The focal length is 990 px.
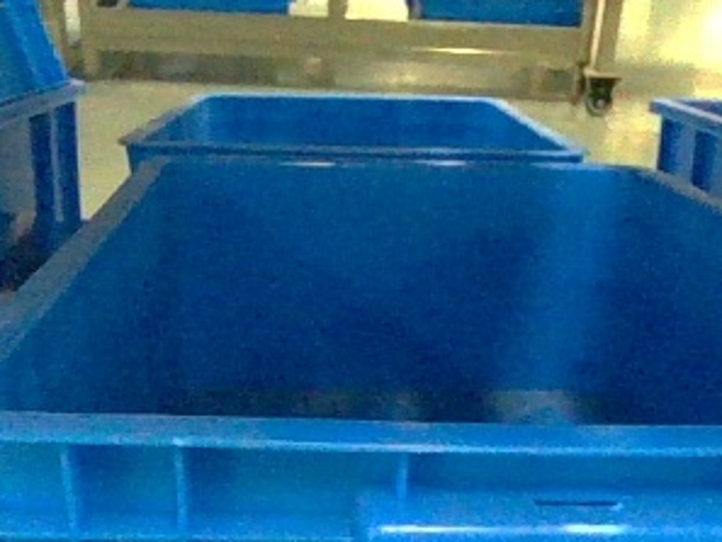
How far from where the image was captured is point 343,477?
227 millimetres

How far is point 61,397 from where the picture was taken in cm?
33.2

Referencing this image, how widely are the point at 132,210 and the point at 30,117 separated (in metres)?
0.425

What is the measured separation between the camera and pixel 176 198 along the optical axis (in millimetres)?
625

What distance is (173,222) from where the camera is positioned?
0.625 meters

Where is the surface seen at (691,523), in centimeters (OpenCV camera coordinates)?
(7.8, 5.9, 22.5)

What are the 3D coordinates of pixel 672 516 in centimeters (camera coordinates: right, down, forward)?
(7.3, 5.8, 22.7)

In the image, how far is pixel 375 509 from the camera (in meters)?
0.224

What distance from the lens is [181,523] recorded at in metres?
0.227

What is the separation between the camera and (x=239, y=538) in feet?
0.747

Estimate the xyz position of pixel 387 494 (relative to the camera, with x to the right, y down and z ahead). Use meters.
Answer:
(0.006, 0.053, 0.227)

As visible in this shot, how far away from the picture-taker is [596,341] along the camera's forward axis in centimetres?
65.9

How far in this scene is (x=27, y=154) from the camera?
2.998 feet
